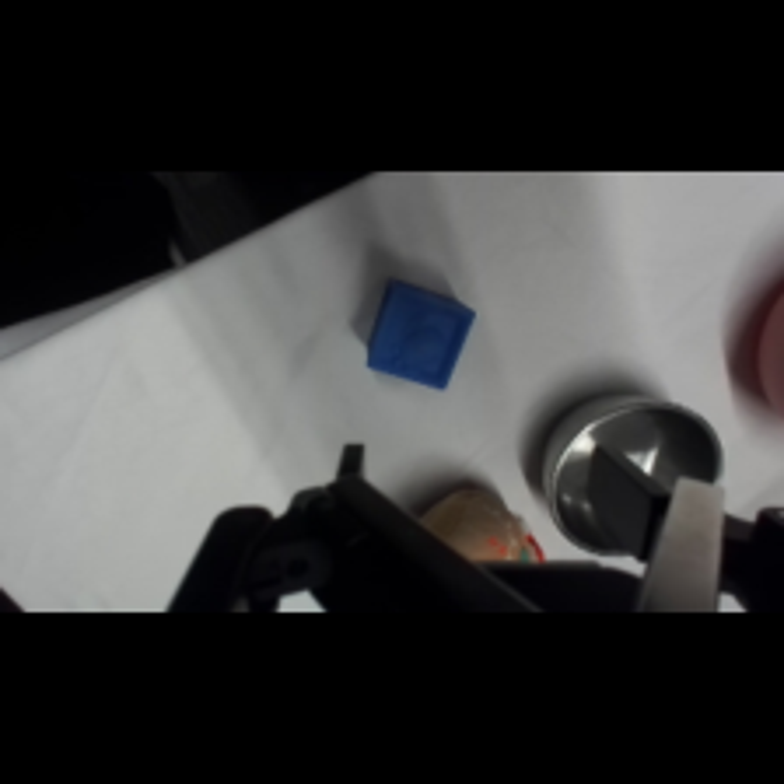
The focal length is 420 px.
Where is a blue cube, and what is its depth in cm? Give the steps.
Location: (421, 330)
Edge pixels: (376, 320), (461, 352)
Span in pixels = sqrt((461 - 376)^2 + (352 - 320)^2) = 91 px
True span: about 5.9 cm
Distance from the camera = focal length * true span / span in pixels = 420 * 5.9 / 91 = 27.2 cm
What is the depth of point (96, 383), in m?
0.32
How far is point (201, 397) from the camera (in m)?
0.33
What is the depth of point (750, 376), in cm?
34.4
